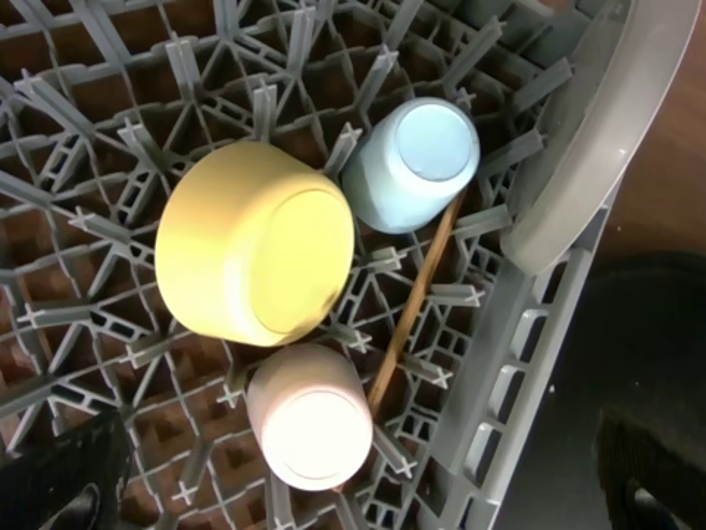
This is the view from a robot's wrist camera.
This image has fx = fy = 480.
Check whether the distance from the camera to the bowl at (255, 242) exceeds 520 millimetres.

Nope.

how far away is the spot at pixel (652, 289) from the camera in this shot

405 millimetres.

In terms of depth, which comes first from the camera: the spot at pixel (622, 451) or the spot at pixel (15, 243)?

The spot at pixel (622, 451).

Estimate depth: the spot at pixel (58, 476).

75 millimetres.

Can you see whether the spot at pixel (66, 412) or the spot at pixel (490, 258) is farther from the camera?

The spot at pixel (490, 258).

